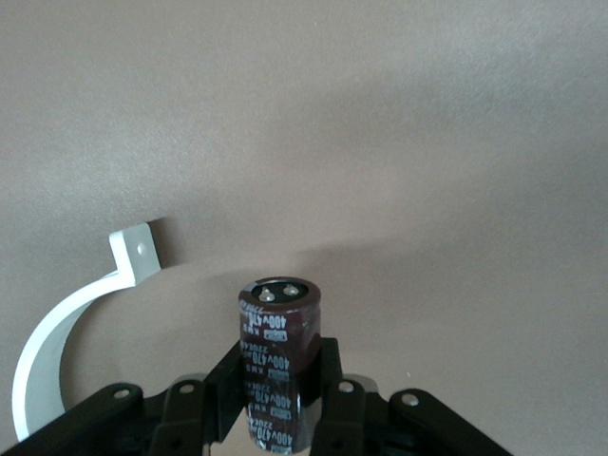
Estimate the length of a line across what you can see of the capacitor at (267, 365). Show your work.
Physical size ≈ 2.3 cm
Edge pixels: (243, 365), (310, 365)
Size in the image = 310 - 243 = 67 px
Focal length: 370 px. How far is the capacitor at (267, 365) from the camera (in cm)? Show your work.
Distance from the camera = focal length * physical size / size in the image = 370 * 2.3 / 67 = 12.7 cm
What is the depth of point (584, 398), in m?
0.20
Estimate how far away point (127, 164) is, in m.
0.17
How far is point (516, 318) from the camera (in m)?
0.19
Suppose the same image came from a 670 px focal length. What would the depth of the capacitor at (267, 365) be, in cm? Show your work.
Distance from the camera = focal length * physical size / size in the image = 670 * 2.3 / 67 = 23.0 cm
